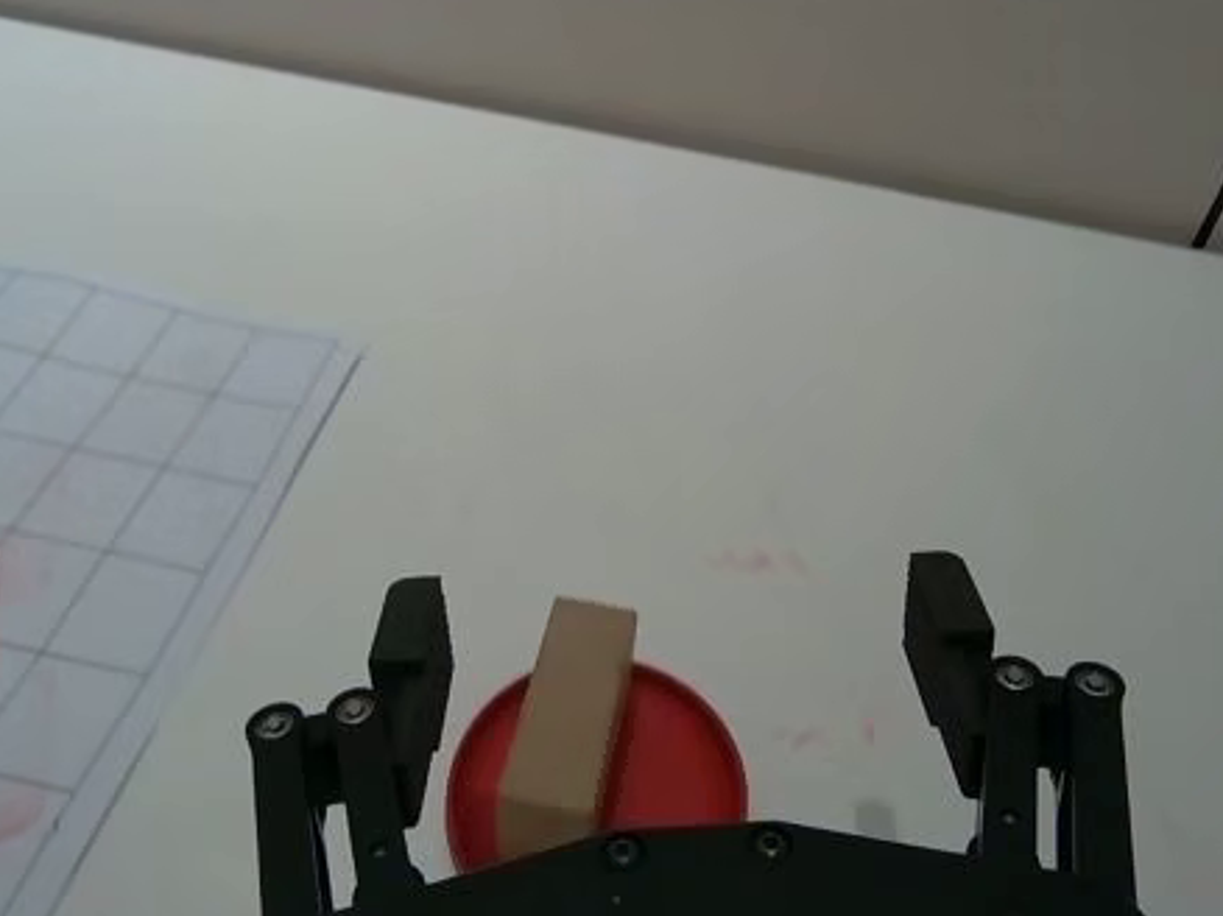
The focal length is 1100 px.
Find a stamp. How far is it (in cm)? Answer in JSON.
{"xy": [573, 719], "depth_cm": 21.0}
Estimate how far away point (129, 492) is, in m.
0.30
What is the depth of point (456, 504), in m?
0.31
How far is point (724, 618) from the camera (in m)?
0.29
